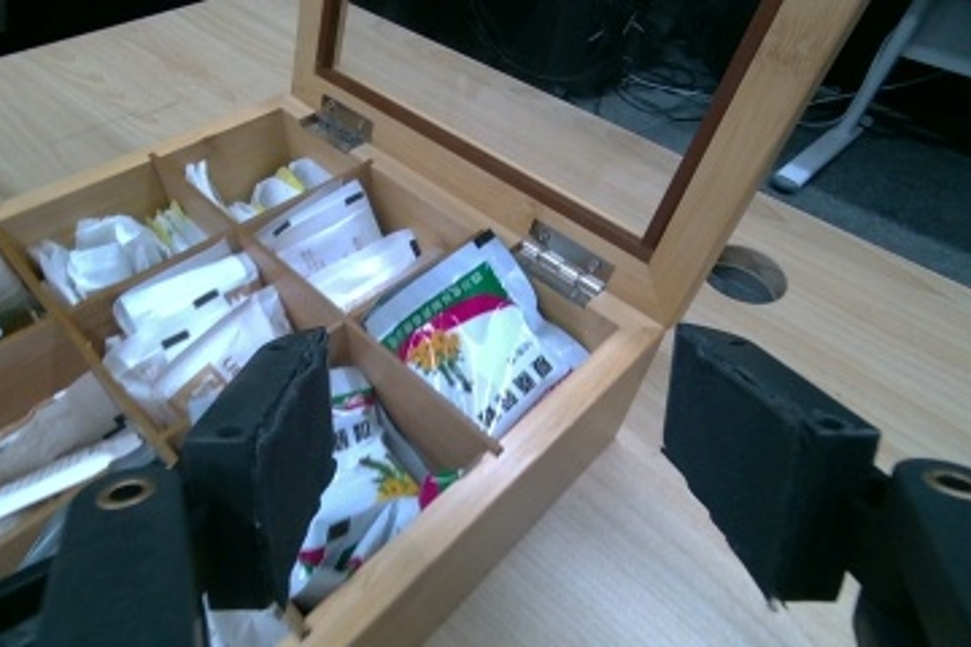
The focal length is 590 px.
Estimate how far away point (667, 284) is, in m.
0.205
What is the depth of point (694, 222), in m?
0.193
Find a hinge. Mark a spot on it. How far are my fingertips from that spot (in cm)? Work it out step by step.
Where the fingertips would meet: at (498, 357), depth ≈ 11.2 cm
Hinge: at (554, 257), depth ≈ 23.0 cm
Forward = object depth - fingertip depth = 23.0 - 11.2 = 11.8 cm
Right of the fingertips ≈ 3.1 cm
Down from the fingertips ≈ -3.2 cm
Distance = sqrt(forward^2 + right^2 + down^2) = sqrt(11.8^2 + 3.1^2 + (-3.2)^2) = 12.6 cm
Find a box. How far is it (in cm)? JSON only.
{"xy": [451, 187], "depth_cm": 25.5}
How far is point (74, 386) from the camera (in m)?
0.201
